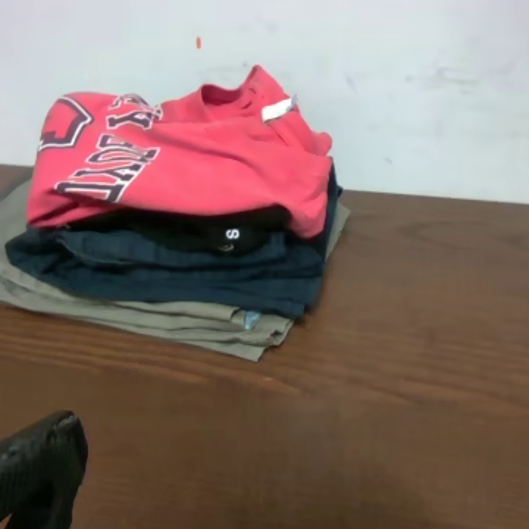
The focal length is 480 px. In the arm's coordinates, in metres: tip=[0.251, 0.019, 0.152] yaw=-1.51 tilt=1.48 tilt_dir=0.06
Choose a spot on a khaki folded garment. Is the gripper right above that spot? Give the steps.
Khaki folded garment: pixel (28, 291)
Where the gripper would land: below the picture
Gap right in the picture ≈ -0.213 m
Gap up in the picture ≈ 0.238 m
Picture right, in the arm's axes = (cos(yaw), sin(yaw)) = (cos(-1.51), sin(-1.51)) = (0.061, -0.998)
Picture up, in the arm's axes = (-sin(yaw), cos(yaw)) = (0.998, 0.061)
Move = gap right * picture right + gap up * picture up = -0.213 * (0.061, -0.998) + 0.238 * (0.998, 0.061) = (0.225, 0.227) m
Target = tip + move = (0.251, 0.019) + (0.225, 0.227) = (0.476, 0.246) m
Length of the move = sqrt(0.225^2 + 0.227^2) = 0.320 m
Lined up (within 0.02 m)? 0.320 >= 0.02, so no
